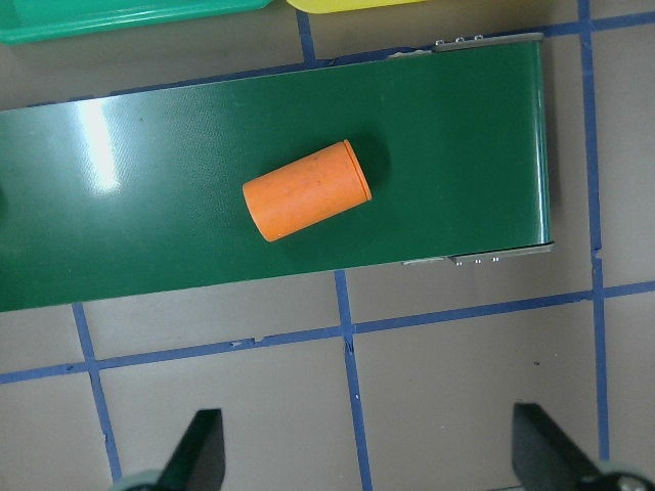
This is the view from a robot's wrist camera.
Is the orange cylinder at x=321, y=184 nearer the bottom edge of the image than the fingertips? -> no
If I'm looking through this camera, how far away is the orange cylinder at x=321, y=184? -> 13.0 inches
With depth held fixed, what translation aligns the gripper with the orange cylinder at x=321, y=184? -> left by 0.7 inches and up by 3.2 inches
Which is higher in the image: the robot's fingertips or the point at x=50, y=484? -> the robot's fingertips
